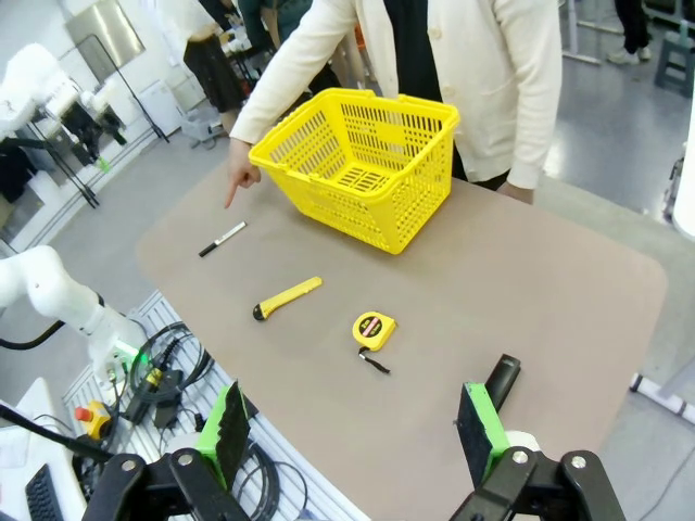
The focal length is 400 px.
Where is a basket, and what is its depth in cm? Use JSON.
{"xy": [361, 160], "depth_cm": 90.8}
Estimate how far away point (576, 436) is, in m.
0.438
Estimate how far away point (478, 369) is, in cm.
54.7
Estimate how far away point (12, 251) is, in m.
3.275
